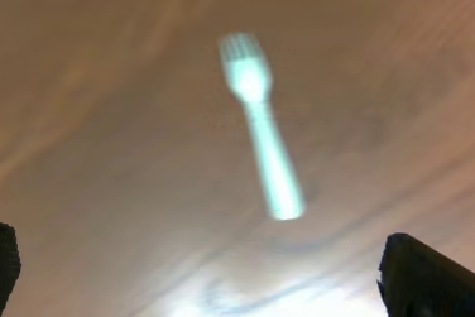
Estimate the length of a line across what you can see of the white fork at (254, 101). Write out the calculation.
Actual span ~ 15.8 cm
Edges: (237, 34), (286, 218)
Span in the image = sqrt((286 - 237)**2 + (218 - 34)**2) = 190 px
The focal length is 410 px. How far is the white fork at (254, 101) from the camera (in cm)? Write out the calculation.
Depth = focal length * actual span / span in the image = 410 * 15.8 / 190 = 34.1 cm
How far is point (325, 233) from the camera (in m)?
0.339
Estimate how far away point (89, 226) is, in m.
0.351
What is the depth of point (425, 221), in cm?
33.4
